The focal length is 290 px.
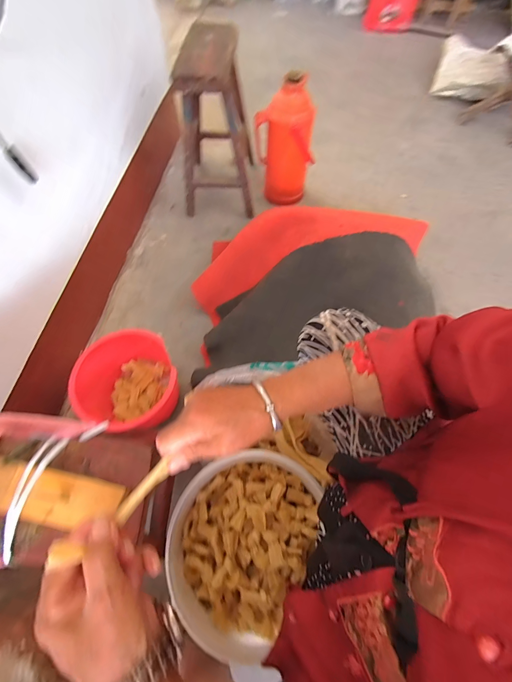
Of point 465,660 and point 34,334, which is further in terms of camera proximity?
point 34,334

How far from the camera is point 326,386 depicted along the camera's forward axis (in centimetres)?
30.2

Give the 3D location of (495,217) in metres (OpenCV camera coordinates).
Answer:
(0.947, -0.491, 1.150)

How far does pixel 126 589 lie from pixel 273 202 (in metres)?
1.213

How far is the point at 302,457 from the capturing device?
21.40 inches

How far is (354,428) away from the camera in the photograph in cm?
40.8

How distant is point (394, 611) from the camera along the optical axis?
24.8cm

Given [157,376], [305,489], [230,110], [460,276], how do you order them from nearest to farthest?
[305,489], [157,376], [230,110], [460,276]

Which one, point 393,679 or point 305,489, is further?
point 305,489

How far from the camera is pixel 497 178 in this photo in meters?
1.267

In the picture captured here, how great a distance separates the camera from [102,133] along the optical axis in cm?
88.7

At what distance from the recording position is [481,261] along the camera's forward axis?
1063 millimetres

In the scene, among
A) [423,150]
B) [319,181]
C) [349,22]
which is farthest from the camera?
[349,22]

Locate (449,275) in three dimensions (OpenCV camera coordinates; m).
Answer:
(0.683, -0.233, 1.025)

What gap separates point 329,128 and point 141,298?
1.294 meters

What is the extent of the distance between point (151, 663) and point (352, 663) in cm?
19.4

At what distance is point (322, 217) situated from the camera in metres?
0.813

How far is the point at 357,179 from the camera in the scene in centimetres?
118.7

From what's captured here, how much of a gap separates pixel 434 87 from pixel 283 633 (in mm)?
2282

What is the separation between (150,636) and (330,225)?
0.829 metres

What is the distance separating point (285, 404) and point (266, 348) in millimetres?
514

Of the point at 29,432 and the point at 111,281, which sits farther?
the point at 111,281

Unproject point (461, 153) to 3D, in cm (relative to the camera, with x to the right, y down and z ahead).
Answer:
(93.9, -85.6, 132.7)
